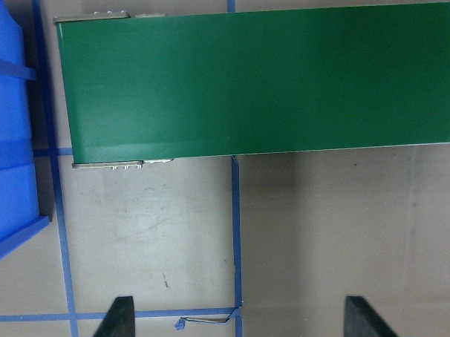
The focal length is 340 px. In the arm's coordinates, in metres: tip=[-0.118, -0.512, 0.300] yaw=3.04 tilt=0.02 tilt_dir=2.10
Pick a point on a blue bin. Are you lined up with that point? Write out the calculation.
Blue bin: pixel (8, 219)
Where the gripper would land: (223, 191)
Gap right in the picture ≈ -0.248 m
Gap up in the picture ≈ -0.013 m
Picture right, in the arm's axes = (cos(yaw), sin(yaw)) = (cos(3.04), sin(3.04)) = (-0.995, 0.101)
Picture up, in the arm's axes = (-sin(yaw), cos(yaw)) = (-0.101, -0.995)
Move = gap right × picture right + gap up × picture up = -0.248 × (-0.995, 0.101) + (-0.013) × (-0.101, -0.995) = (0.248, -0.012) m
Goal = tip + move = (-0.118, -0.512) + (0.248, -0.012) = (0.130, -0.524) m
Distance to move = √(0.248² + (-0.012)²) = 0.248 m
Lined up (within 0.02 m)? 0.248 ≥ 0.02, so no
